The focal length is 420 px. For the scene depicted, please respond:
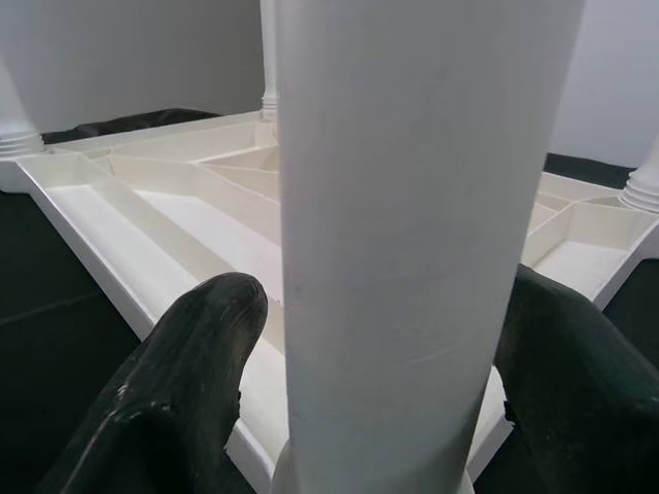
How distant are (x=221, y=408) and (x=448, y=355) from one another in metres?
0.037

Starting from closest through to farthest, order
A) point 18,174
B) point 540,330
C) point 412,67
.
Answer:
point 412,67
point 540,330
point 18,174

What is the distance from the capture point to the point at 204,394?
62mm

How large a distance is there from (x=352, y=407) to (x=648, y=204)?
1.068 feet

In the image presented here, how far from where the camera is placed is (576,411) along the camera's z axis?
0.200 ft

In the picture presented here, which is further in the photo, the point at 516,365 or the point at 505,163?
the point at 516,365

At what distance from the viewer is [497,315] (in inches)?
2.54

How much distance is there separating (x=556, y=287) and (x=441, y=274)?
3.2cm

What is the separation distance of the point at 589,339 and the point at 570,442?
0.016 meters

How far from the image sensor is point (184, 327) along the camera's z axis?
6.8cm

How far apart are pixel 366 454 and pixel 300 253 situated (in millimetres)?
36

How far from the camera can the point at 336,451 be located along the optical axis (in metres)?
0.071

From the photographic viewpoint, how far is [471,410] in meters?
0.071

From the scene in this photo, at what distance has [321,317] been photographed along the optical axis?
0.207 ft

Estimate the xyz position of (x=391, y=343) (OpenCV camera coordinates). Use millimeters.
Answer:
(9, 15, 60)

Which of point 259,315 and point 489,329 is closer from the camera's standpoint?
point 489,329

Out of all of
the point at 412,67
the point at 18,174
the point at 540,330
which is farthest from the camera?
the point at 18,174

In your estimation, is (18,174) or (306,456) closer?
(306,456)

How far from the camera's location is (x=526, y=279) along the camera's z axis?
0.253 ft

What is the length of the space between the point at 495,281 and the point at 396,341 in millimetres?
17

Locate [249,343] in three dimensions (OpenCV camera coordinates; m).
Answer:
(-0.015, 0.020, 0.082)

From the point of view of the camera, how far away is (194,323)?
69 millimetres

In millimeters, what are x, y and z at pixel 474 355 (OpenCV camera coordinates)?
(23, 18, 65)
